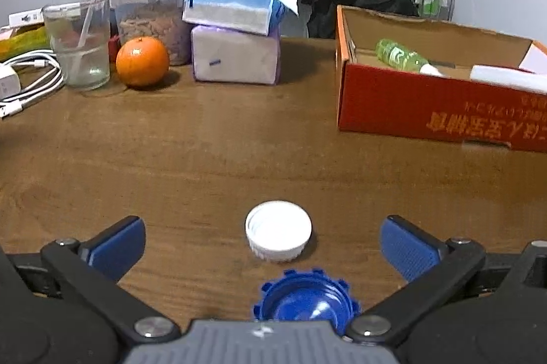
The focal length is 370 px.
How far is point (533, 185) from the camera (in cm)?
27.3
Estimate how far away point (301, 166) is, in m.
0.299
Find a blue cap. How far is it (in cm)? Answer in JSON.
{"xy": [306, 303], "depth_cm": 18.1}
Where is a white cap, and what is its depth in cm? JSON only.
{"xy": [278, 231], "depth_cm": 21.8}
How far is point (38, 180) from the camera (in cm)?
26.9
